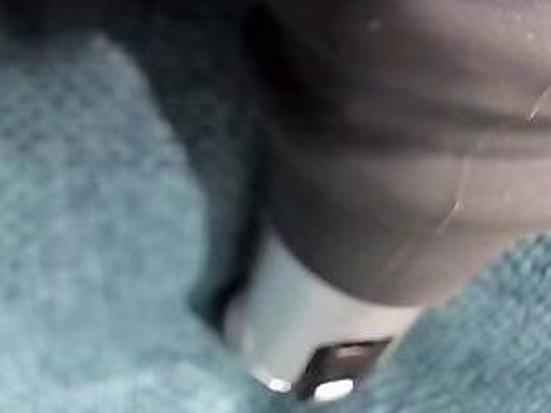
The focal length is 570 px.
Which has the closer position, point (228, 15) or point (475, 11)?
point (475, 11)

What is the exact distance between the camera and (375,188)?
0.06 meters

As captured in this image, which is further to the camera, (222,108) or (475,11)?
(222,108)

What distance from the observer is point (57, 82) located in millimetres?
76

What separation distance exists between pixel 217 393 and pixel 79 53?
6.1 centimetres

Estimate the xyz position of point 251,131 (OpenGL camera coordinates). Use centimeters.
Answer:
(-0.4, 1.1, -8.3)

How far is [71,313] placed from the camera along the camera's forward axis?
0.287 feet

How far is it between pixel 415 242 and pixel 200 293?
3.9cm

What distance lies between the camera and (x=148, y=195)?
0.274 ft

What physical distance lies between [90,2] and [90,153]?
21 millimetres

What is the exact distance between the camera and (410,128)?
0.06 m

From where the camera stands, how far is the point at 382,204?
0.212 ft

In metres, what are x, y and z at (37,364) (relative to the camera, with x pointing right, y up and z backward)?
(-0.039, -0.026, -0.090)

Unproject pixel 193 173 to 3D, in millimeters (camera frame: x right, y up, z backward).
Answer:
(-12, 5, -85)

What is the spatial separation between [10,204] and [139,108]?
23 mm

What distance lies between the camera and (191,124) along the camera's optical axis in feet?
0.27

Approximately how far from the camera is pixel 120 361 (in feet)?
0.31

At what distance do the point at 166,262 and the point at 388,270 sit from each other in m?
0.04

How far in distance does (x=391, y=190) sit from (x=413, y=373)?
0.151 ft

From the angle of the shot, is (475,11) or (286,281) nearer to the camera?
(475,11)

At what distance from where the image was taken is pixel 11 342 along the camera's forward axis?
0.09m
